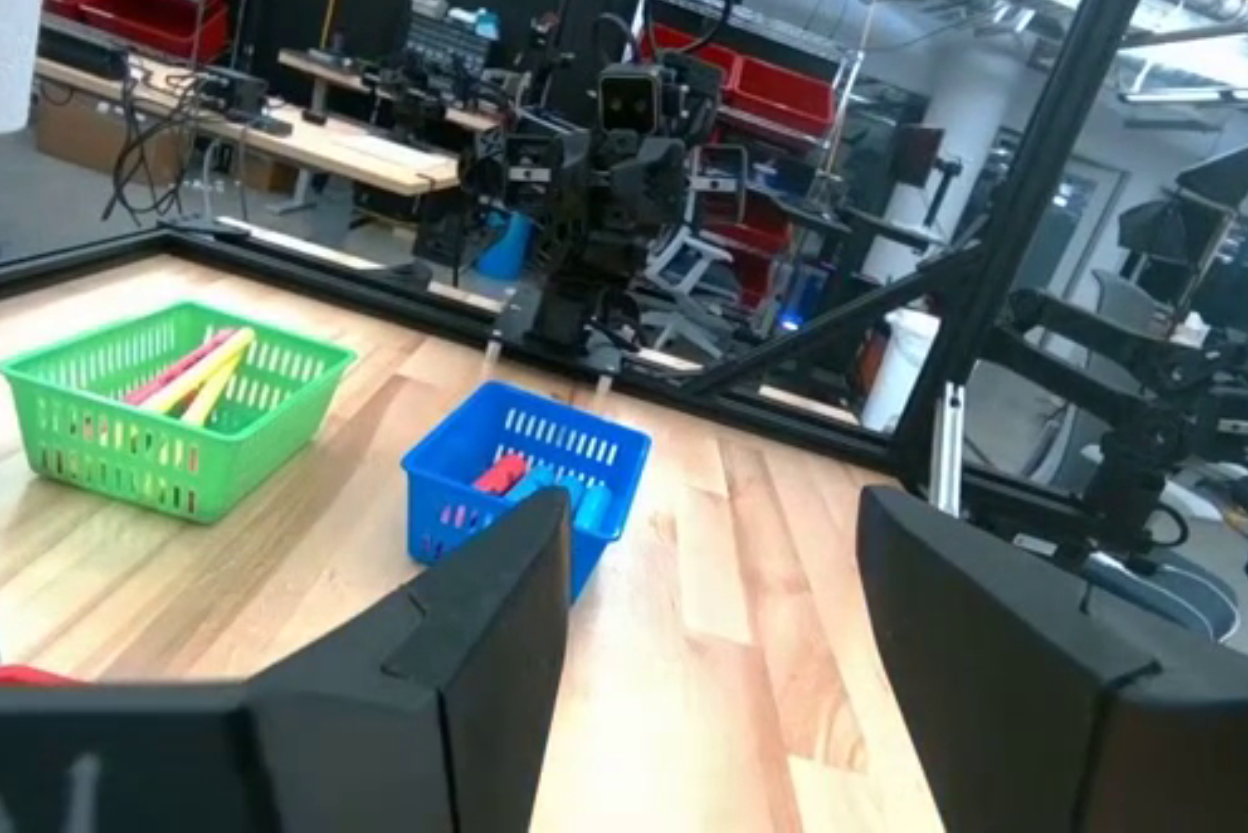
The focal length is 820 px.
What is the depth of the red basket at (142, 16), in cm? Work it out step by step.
True span ≈ 84.5 cm
Edges: (80, 9), (226, 37)
Span in pixels = √((226 - 80)² + (37 - 9)²) = 149 px
Distance = focal length × true span / span in pixels = 820 × 84.5 / 149 = 465.0 cm
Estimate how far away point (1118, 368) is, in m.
0.784
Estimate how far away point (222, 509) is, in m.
0.401
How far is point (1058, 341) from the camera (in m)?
0.787
